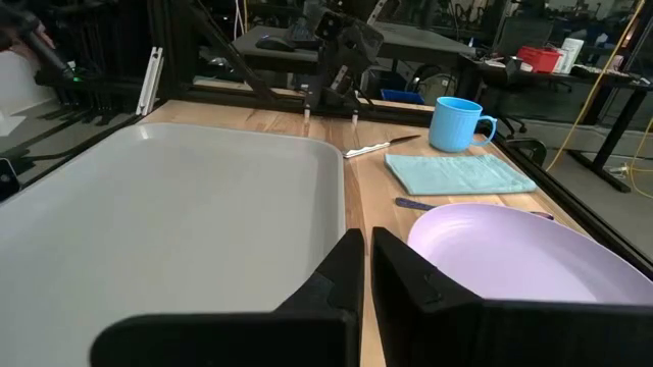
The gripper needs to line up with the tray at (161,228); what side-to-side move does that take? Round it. 20 centimeters left
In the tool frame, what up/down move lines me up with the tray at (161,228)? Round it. 12 centimeters down
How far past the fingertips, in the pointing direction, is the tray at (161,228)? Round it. 23 centimeters
